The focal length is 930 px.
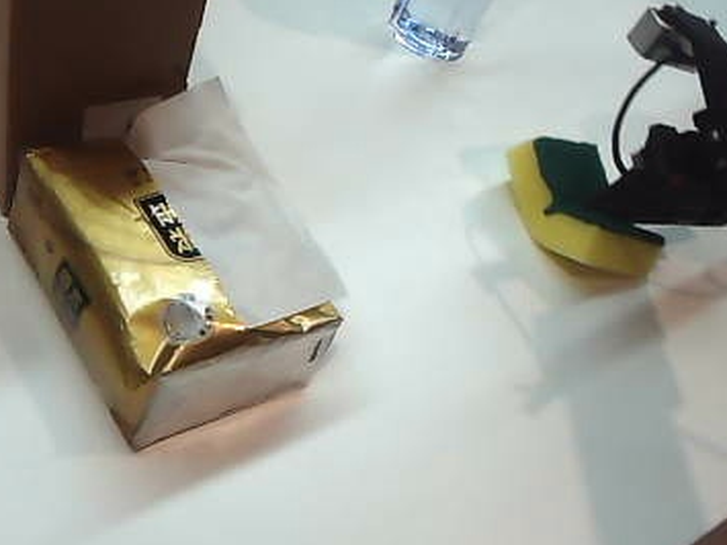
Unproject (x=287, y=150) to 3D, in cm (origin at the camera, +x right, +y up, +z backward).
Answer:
(-4.6, 7.4, -56.5)

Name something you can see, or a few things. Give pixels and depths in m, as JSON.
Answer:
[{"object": "sponge", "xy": [580, 203], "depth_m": 0.580}]

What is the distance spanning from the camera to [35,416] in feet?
1.306

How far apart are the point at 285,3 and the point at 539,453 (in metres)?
0.365

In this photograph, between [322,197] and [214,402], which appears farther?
[322,197]

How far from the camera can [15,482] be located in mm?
377

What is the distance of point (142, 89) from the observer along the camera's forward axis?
1.449 ft

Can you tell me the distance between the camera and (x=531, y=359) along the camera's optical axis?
1.729 ft

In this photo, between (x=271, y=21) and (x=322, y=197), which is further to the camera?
(x=271, y=21)

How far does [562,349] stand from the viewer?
1.771 feet

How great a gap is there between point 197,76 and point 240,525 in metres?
0.296

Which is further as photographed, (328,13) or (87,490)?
(328,13)

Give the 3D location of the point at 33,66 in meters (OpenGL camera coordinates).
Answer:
(-0.141, 0.088, -0.396)

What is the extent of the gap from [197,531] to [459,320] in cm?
20.2

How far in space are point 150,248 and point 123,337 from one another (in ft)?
0.135

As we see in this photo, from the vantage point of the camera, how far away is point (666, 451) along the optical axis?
1.699ft

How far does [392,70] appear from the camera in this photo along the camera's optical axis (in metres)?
0.655

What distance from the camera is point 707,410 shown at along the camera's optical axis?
55.1 centimetres
